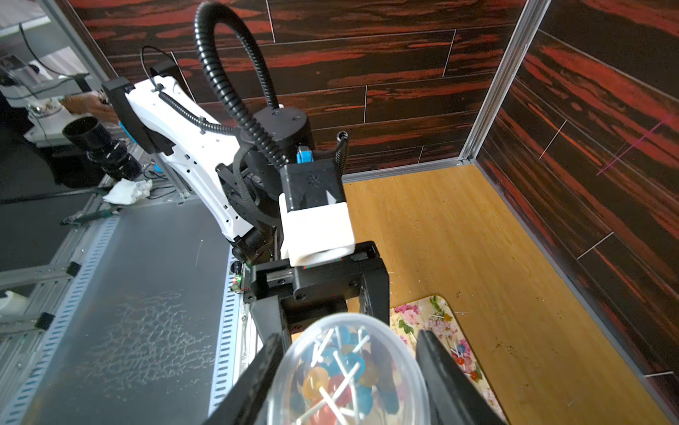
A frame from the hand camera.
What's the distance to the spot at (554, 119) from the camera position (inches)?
It's about 23.0 in away.
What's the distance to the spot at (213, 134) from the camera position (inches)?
It's about 13.1 in away.
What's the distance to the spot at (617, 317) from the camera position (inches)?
It's about 20.2 in away.
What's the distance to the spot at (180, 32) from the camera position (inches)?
It's about 19.9 in away.
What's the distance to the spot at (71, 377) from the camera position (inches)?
It's about 19.0 in away.
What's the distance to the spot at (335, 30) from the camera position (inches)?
It's about 21.8 in away.
